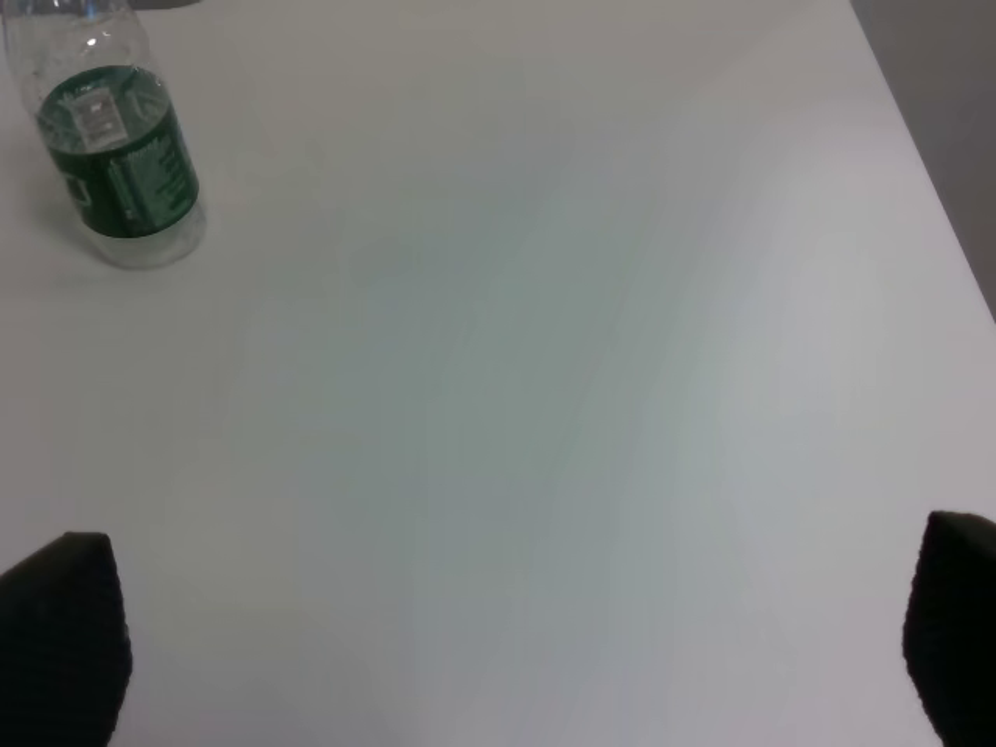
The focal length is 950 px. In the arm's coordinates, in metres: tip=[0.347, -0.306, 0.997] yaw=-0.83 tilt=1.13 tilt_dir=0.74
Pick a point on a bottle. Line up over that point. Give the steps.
Bottle: pixel (117, 156)
Going straight down, the gripper lands: below the image
Offset right in the image ≈ -0.146 m
Offset up in the image ≈ 0.265 m
Image right, in the arm's axes = (cos(yaw), sin(yaw)) = (cos(-0.83), sin(-0.83)) = (0.675, -0.738)
Image up, in the arm's axes = (-sin(yaw), cos(yaw)) = (0.738, 0.675)
Move = offset right × image right + offset up × image up = -0.146 × (0.675, -0.738) + 0.265 × (0.738, 0.675) = (0.097, 0.287) m
Goal = tip + move = (0.347, -0.306) + (0.097, 0.287) = (0.444, -0.019) m
Distance to move = √(0.097² + 0.287²) = 0.303 m
Lined up before the move (within 0.02 m)? 0.303 ≥ 0.02, so no
